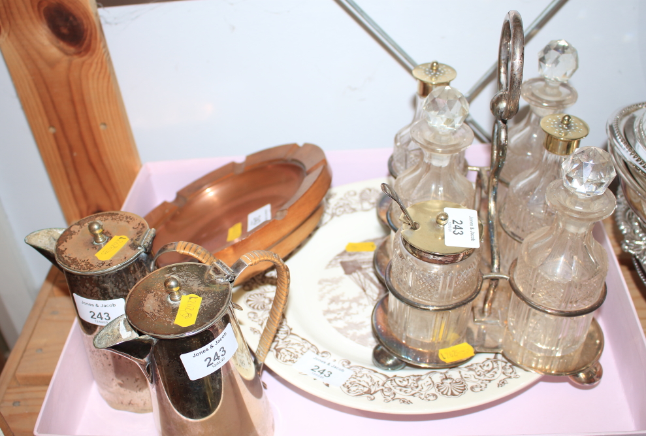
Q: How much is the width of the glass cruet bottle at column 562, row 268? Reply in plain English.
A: 6.4 centimetres wide.
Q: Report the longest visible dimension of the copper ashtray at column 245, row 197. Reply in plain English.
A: Maybe 18.7 centimetres.
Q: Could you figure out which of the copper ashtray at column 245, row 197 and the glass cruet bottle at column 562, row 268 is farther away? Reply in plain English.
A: the copper ashtray
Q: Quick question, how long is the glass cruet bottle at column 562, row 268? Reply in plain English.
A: Roughly 16.7 centimetres.
